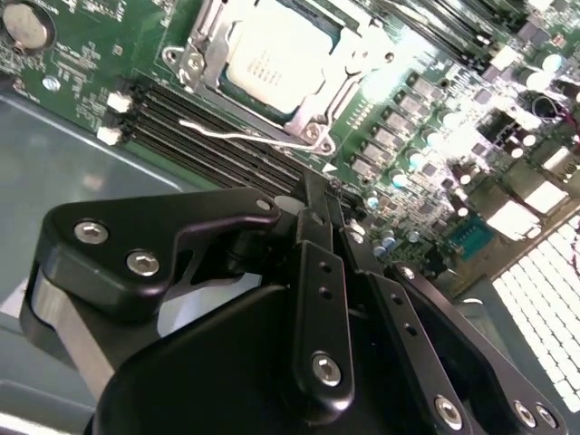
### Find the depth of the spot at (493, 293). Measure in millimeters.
199 millimeters.

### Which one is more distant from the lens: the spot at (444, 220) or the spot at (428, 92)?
The spot at (444, 220).

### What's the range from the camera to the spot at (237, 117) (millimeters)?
196 millimeters.

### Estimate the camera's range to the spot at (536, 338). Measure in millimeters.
167 millimeters.

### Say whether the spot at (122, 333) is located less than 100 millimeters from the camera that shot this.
Yes.

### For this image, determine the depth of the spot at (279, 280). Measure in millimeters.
100 millimeters.

